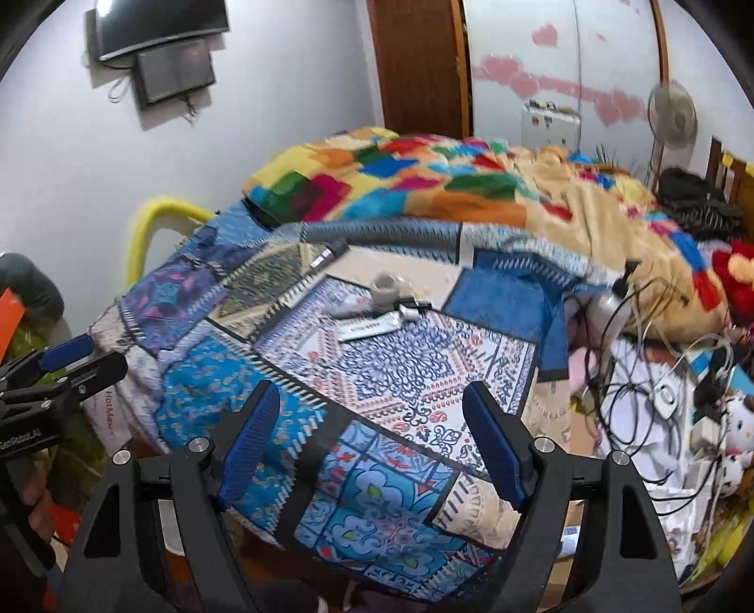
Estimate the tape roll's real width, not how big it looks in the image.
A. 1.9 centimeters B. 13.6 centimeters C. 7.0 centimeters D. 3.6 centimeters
D.
